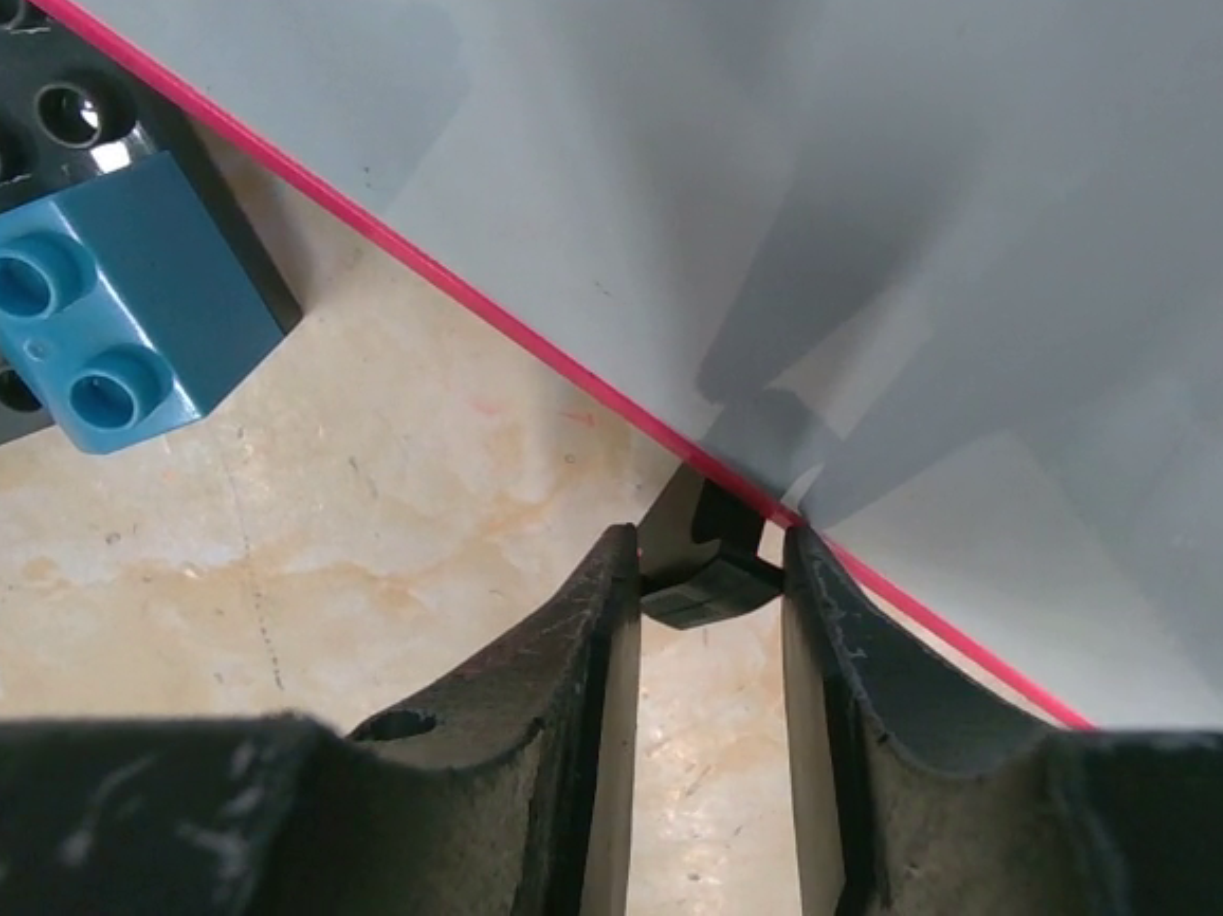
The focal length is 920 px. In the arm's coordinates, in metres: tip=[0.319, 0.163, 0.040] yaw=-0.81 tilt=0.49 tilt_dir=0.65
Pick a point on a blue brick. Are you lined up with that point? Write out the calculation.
Blue brick: at (98, 280)
Where the gripper would land: (719, 540)
Offset right in the picture ≈ -0.076 m
Offset up in the picture ≈ 0.048 m
Picture right, in the arm's axes = (cos(yaw), sin(yaw)) = (cos(-0.81), sin(-0.81)) = (0.689, -0.724)
Picture up, in the arm's axes = (-sin(yaw), cos(yaw)) = (0.724, 0.689)
Move = offset right * picture right + offset up * picture up = -0.076 * (0.689, -0.724) + 0.048 * (0.724, 0.689) = (-0.018, 0.088) m
Target = tip + move = (0.319, 0.163) + (-0.018, 0.088) = (0.301, 0.251) m
Length of the move = sqrt((-0.018)^2 + 0.088^2) = 0.090 m
Lined up (within 0.02 m)? 0.090 >= 0.02, so no
